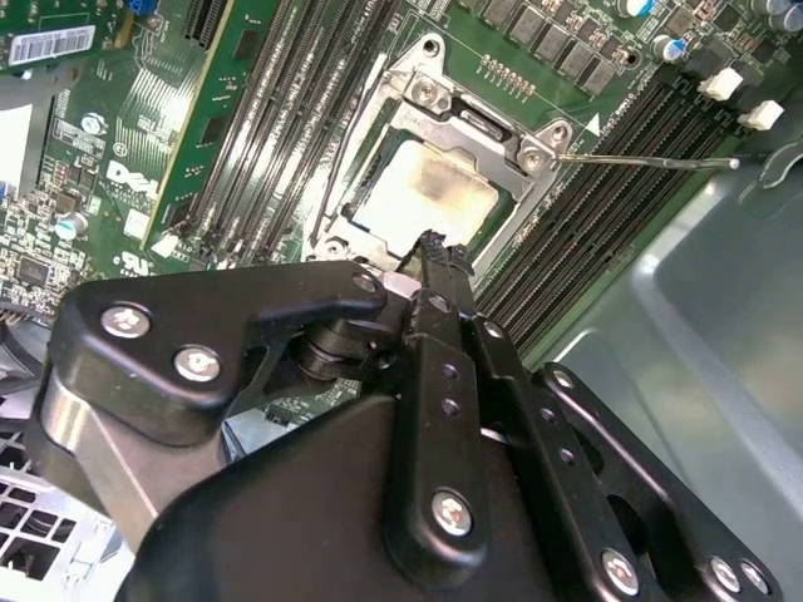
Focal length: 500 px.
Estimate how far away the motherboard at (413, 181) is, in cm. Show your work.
Actual size: about 25.9 cm
Edge pixels: (39, 181), (705, 181)
Size in the image = 705 - 39 = 666 px
Distance from the camera = focal length * actual size / size in the image = 500 * 25.9 / 666 = 19.4 cm
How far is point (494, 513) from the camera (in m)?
0.074
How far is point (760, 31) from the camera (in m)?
0.165
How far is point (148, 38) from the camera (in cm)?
16.5
